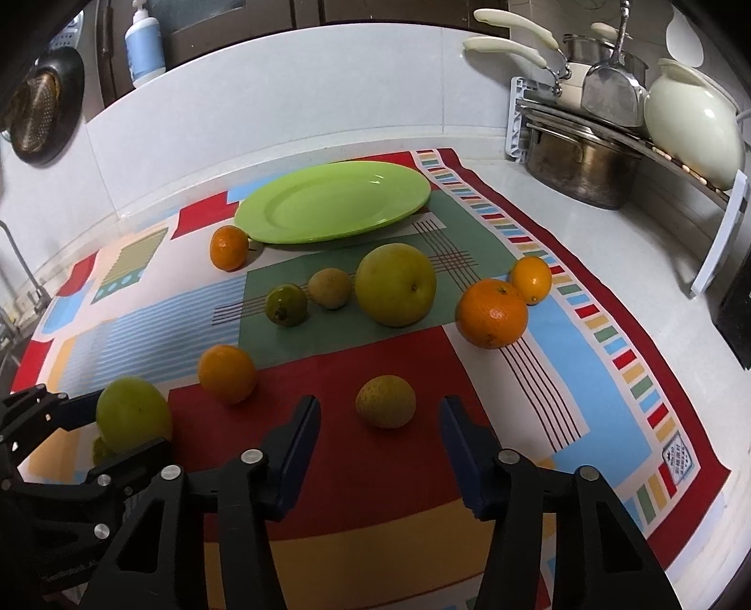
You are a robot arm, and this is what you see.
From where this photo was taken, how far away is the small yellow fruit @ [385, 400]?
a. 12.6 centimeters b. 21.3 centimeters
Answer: a.
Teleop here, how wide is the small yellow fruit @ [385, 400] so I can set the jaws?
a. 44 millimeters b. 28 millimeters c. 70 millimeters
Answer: b.
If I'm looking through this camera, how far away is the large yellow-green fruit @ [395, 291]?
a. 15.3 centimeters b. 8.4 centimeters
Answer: a.
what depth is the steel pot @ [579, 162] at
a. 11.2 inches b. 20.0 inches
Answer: a.
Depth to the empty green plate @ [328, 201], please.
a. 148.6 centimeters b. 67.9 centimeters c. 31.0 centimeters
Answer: c.
